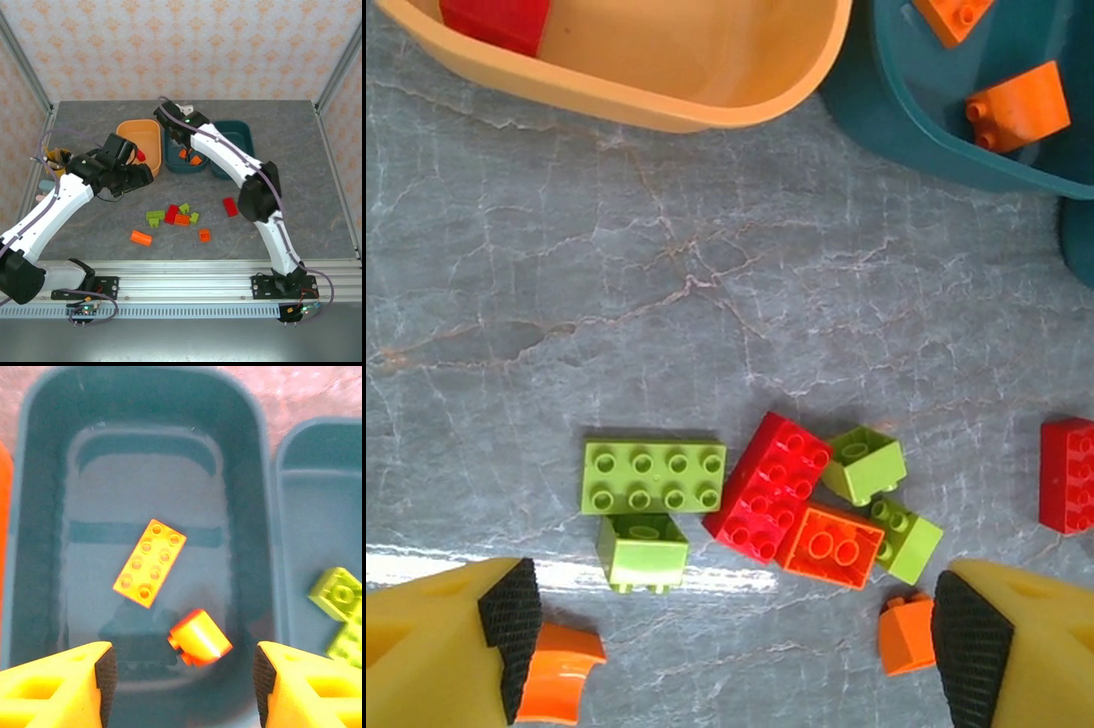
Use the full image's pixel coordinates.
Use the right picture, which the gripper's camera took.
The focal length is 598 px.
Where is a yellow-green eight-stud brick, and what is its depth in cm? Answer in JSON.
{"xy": [653, 476], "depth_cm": 26.1}
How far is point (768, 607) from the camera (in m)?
0.30
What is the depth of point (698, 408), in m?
0.28
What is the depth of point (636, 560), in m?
0.24
